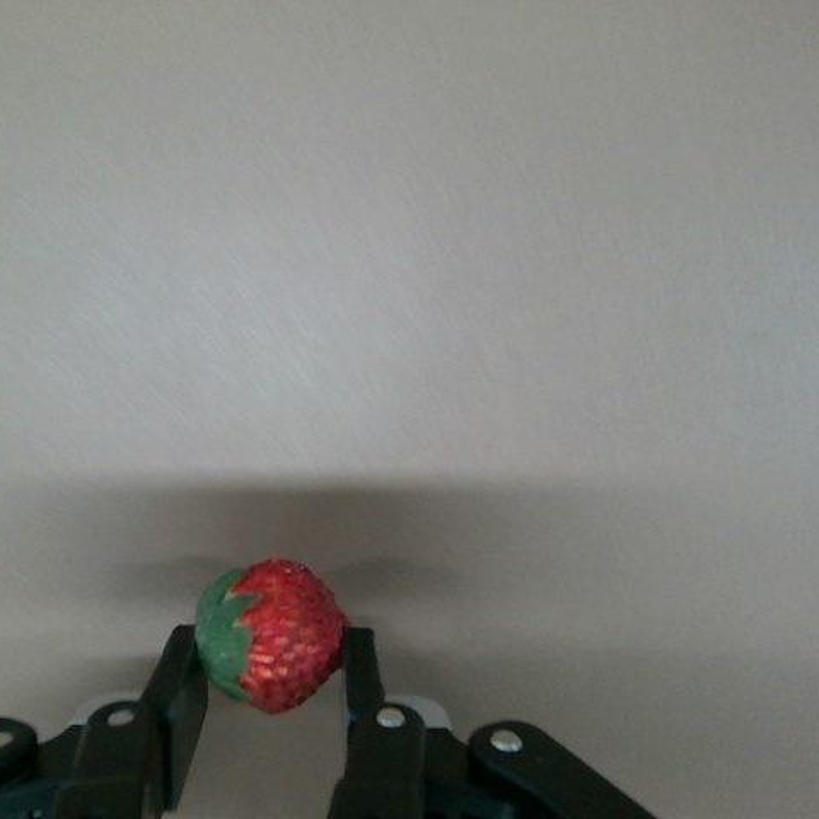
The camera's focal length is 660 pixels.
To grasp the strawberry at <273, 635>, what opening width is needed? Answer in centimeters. Maybe 3.2 cm.
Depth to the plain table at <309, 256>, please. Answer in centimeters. 17.3 cm.
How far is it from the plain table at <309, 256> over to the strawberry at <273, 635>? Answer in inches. ~3.7 in
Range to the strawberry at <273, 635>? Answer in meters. Around 0.137 m.
